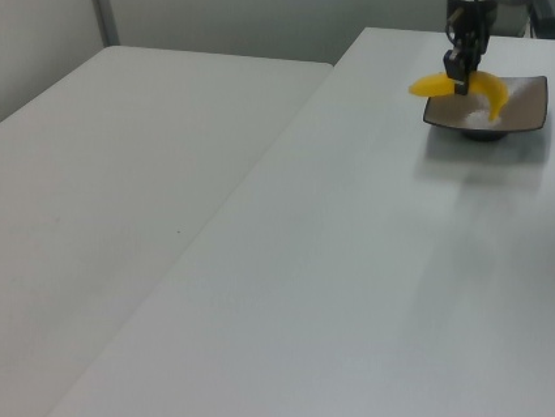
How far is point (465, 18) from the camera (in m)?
1.184
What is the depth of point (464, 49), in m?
1.219
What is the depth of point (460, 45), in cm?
121.5
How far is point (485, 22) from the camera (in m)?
1.189
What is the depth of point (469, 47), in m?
1.231
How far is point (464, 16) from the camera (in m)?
1.181
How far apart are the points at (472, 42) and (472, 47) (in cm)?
0.9
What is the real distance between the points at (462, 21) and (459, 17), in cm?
0.8
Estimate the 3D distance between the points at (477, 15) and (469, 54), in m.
0.080
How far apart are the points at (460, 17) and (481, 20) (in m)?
0.031
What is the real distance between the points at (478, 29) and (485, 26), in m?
0.011
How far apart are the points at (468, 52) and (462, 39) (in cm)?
3.2
